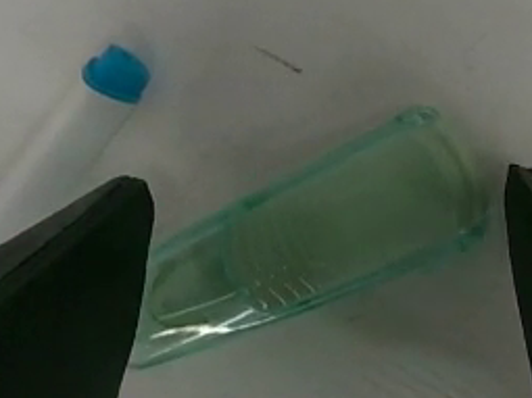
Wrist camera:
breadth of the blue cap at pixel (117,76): 1 cm
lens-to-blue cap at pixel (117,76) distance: 16 cm
